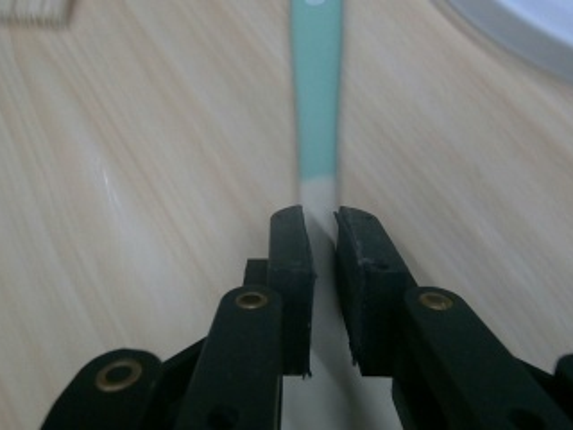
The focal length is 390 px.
### Which is farther away in this picture, the spot at pixel (61, 377) or the spot at pixel (350, 45)?
the spot at pixel (350, 45)

### Which is farther away in this picture, the spot at pixel (77, 355) or the spot at pixel (29, 18)?
the spot at pixel (29, 18)

### Which is farther away in this picture, the handle @ (316, 99) or the spot at pixel (341, 398)?
the handle @ (316, 99)

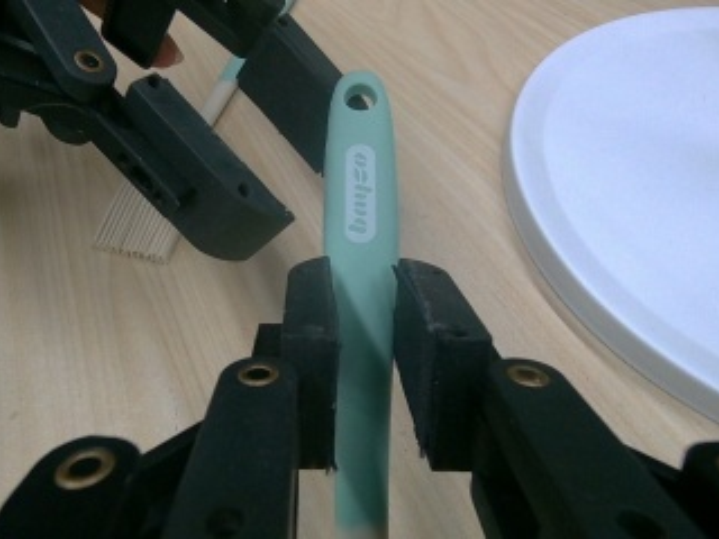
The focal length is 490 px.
### Which is farther away in this picture, the mint-green handle @ (358, 214) or the spot at pixel (542, 52)?
the spot at pixel (542, 52)

### Which is farther away in this picture, the spot at pixel (607, 133) or the spot at pixel (39, 398)?
the spot at pixel (607, 133)

### Which is farther away in this picture, the spot at pixel (5, 369) or the spot at pixel (511, 448)?
the spot at pixel (5, 369)

